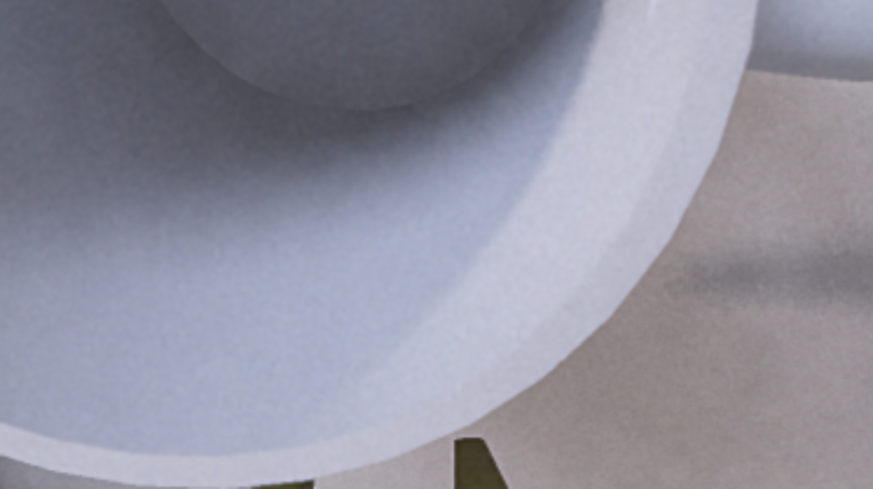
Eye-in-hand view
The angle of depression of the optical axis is 62 degrees.
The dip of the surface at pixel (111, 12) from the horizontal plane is 90 degrees.
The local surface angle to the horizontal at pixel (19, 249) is 90 degrees.
